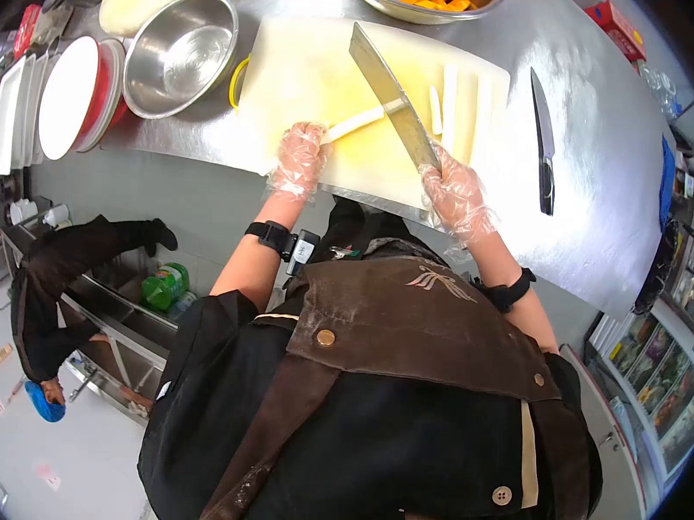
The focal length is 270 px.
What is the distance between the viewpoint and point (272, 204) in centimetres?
37.4

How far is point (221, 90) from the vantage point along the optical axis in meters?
0.385

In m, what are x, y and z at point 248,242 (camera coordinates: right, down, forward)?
(-0.133, -0.024, 0.345)

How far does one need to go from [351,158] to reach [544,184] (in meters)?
0.404

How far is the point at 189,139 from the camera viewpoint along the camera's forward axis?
0.435 m

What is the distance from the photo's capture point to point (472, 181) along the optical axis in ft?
0.916

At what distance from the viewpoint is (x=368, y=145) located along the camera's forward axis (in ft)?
1.379

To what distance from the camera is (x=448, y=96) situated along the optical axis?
369 mm

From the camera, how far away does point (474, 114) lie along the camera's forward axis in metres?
0.377

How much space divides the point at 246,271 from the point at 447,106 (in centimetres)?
41.2

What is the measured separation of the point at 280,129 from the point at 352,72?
0.538 ft

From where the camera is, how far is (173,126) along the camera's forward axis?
1.383 ft

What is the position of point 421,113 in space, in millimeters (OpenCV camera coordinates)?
(130, -248, 390)

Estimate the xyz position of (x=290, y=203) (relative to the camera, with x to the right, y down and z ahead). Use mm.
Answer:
(-82, -84, 379)

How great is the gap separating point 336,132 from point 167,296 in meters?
1.402

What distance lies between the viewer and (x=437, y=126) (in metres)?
0.393

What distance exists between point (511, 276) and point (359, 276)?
191mm

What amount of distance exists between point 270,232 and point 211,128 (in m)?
0.282
